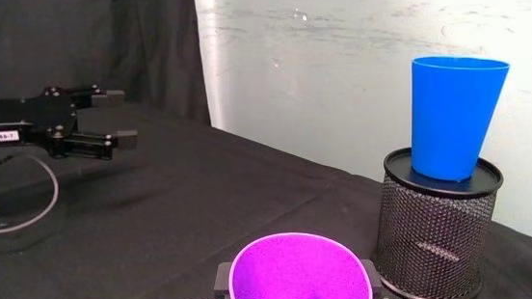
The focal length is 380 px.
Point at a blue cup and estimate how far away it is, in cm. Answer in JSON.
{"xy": [456, 90], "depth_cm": 24.4}
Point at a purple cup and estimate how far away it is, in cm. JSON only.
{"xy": [300, 287], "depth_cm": 16.7}
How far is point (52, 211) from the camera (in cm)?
41.9
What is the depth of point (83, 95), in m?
0.404
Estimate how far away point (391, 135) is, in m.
0.775
